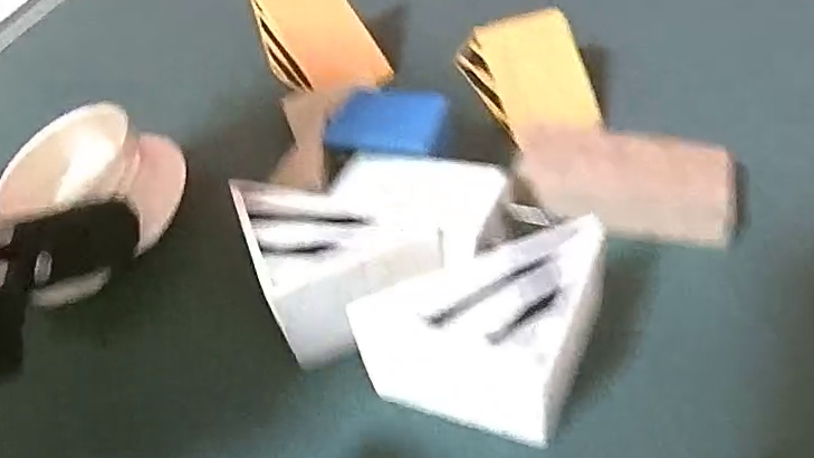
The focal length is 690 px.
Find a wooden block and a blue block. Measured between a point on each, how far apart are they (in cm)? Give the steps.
Wooden block: pixel (661, 189), depth ≈ 17.7 cm
Blue block: pixel (400, 123), depth ≈ 18.1 cm
Gap in the image plane ≈ 7.2 cm
Depth gap = 18.1 − 17.7 = 0.4 cm
Straight-line distance = √(gap in the image plane² + depth gap²) = √(7.2² + 0.4²) = 7.2 cm
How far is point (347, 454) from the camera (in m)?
0.151
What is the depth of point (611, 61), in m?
0.243
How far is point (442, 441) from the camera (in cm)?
15.1
